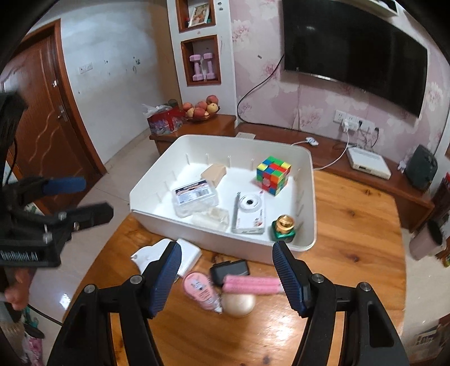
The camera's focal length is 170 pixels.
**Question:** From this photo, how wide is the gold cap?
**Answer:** 3.1 cm.

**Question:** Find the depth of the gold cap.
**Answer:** 26.8 cm.

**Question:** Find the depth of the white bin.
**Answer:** 44.4 cm.

